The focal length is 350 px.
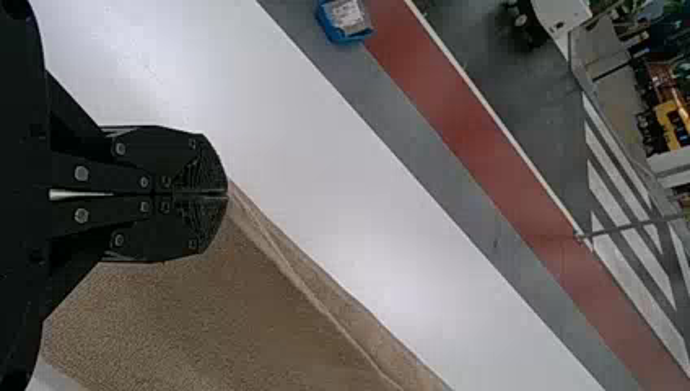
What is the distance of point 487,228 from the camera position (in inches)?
84.84

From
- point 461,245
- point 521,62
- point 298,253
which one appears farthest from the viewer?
point 521,62

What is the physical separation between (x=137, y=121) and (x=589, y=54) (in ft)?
26.429

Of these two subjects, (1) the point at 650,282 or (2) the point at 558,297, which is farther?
(1) the point at 650,282

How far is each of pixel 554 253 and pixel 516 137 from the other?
100.3 centimetres

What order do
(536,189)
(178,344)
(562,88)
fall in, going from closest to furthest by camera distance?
(178,344) → (536,189) → (562,88)

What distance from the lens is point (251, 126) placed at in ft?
1.132

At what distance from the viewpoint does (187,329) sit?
23.6 cm

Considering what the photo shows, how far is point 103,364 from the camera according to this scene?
0.211m

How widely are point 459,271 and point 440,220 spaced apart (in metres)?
0.072

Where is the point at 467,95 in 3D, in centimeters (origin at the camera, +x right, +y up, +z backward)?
(93.2, 75.0, -267.1)

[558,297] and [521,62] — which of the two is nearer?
[558,297]

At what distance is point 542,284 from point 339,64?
1.957 metres

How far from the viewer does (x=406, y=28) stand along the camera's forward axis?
241.1 cm

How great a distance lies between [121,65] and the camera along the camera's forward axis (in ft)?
0.934

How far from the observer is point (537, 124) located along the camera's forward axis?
349.8 centimetres

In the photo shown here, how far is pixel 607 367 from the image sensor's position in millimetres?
2574

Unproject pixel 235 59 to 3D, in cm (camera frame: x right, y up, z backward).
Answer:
(-11.3, 13.8, -36.1)

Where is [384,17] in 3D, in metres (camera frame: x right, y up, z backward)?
(0.259, 1.152, -2.285)

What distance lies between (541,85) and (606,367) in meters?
2.973

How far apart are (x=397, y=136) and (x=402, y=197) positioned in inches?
59.02

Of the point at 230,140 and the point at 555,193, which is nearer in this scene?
the point at 230,140

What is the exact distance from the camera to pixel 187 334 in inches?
9.23
